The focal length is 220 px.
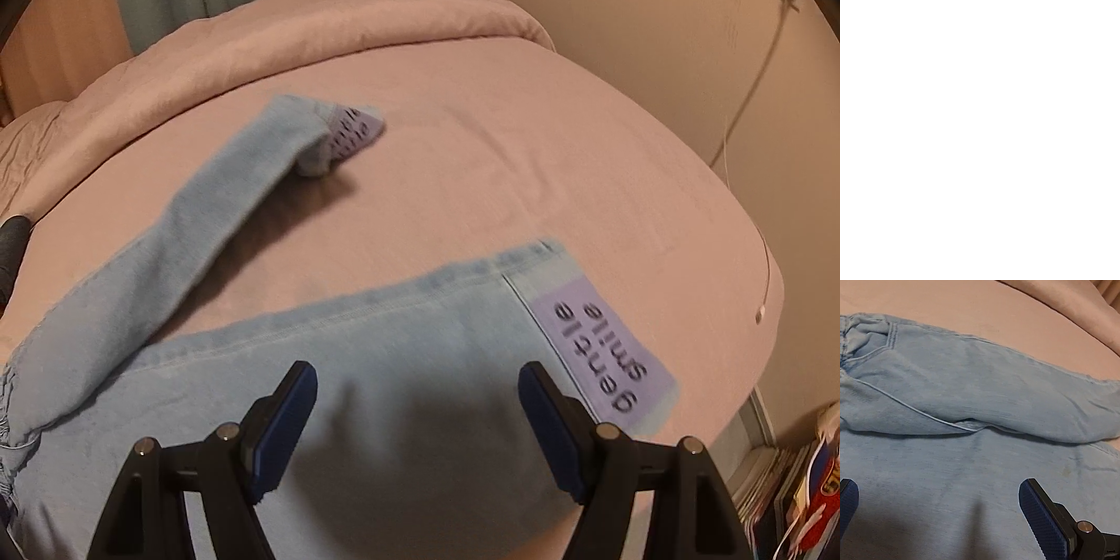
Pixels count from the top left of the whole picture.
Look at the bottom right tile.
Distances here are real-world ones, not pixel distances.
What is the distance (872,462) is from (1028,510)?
4.48 inches

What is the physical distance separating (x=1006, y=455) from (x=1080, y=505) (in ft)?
0.368

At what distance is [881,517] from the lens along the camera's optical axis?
0.132 m

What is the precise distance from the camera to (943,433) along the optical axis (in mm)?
187

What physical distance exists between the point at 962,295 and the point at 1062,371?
9.53 inches

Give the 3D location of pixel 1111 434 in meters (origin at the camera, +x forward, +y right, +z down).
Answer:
(0.304, 0.207, 0.023)

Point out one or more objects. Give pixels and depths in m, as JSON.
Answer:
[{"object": "pants", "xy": [942, 425], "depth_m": 0.186}, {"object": "pink bed", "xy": [905, 291], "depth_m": 0.316}]

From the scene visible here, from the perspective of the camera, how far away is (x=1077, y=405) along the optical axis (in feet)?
0.924

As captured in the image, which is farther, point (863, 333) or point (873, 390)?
point (863, 333)

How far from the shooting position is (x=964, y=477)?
0.590 ft

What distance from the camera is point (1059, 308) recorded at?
22.89 inches

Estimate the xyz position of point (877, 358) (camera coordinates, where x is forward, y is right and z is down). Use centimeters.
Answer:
(18.8, -9.4, -5.9)

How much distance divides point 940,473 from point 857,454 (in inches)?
2.62

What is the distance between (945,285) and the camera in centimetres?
38.5

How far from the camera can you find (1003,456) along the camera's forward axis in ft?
0.686

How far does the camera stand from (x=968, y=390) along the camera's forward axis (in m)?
0.209

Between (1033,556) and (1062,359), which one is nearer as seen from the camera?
(1033,556)

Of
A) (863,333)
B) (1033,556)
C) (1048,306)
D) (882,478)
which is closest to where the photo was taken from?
(882,478)
